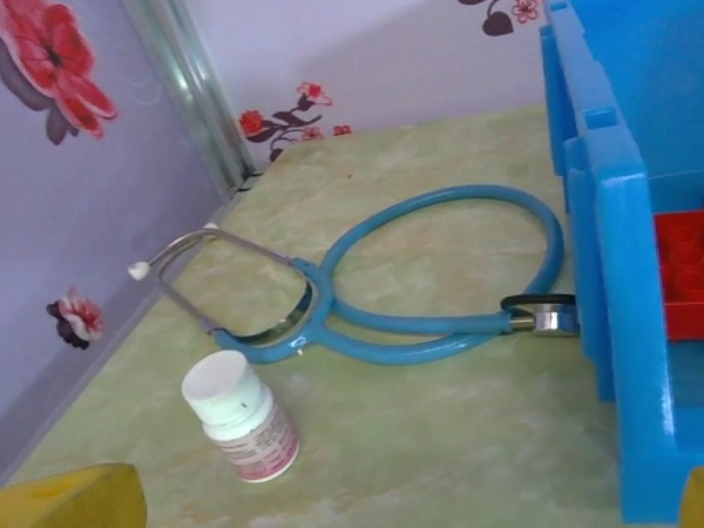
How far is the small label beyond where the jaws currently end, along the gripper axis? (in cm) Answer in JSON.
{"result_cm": 8.1}

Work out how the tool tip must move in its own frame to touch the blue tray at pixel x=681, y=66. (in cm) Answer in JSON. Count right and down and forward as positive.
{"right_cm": 13.7, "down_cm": -3.8, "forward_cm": 23.0}

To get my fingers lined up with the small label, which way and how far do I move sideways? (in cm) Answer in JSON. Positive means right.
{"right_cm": -5.7}

